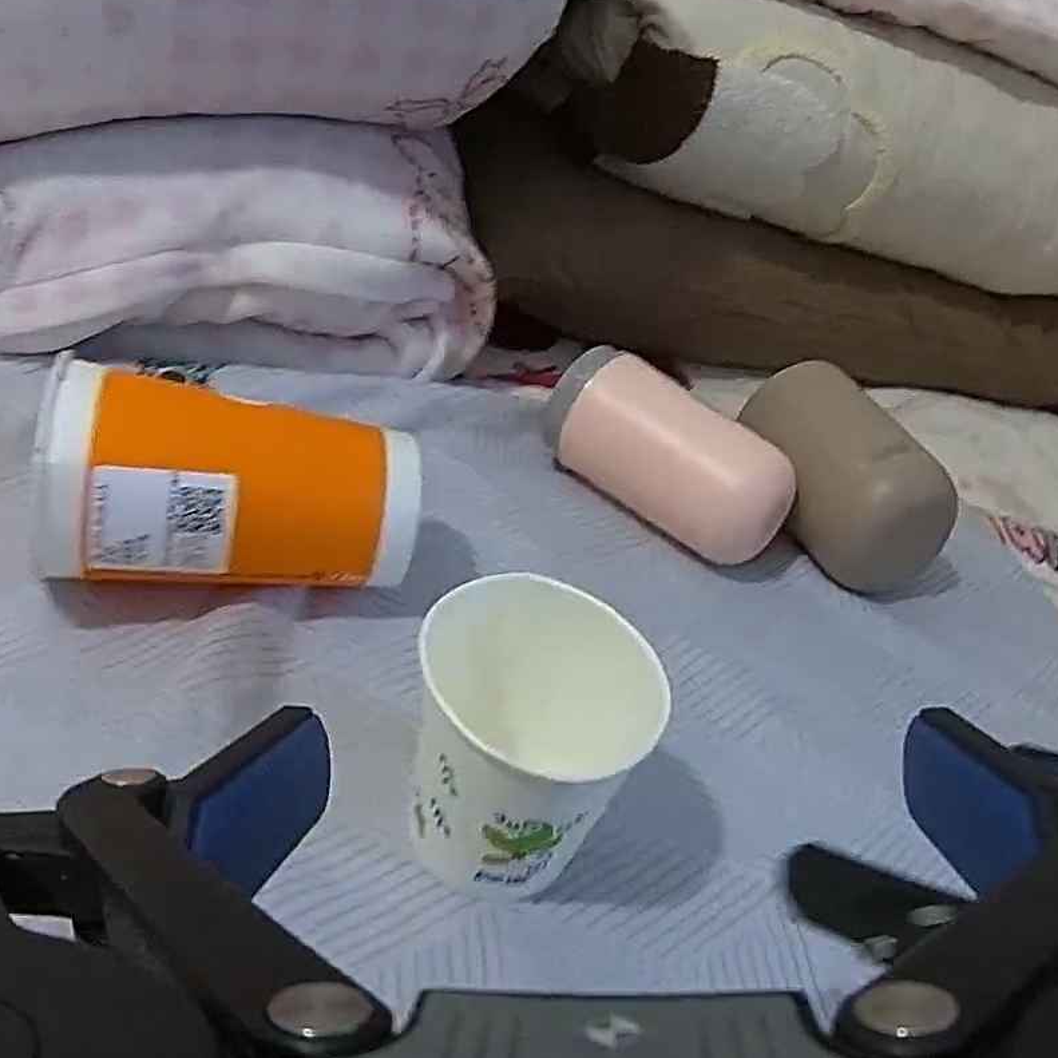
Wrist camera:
Q1. If the orange cup at (159, 479) drifted to the right in the image and the pink bottle at (694, 474) didn't move, would the two get closer horizontally?
A1. Yes.

Q2. From the camera's view, which of the two is not the rightmost: the orange cup at (159, 479) or the pink bottle at (694, 474)?
A2. The orange cup.

Q3. Seen from behind a backlit sign showing this photo, does the tan bottle at (872, 515) appear to the left or right of the white paper cup at (545, 697)?
A3. Left.

Q4. Which wording, farther from or closer to, turns 'the orange cup at (159, 479) is ___ the lens than the pink bottle at (694, 474)' into an incorrect statement?
A4. Farther from.

Q5. Suppose the tan bottle at (872, 515) and a cup placed at the exact middle of the image trade positions. Which way does the cup travel, right or left?
A5. Right.

Q6. If y grows downward from the top of the photo, does the white paper cup at (545, 697) have a bigger y than the orange cup at (159, 479)?
A6. Yes.

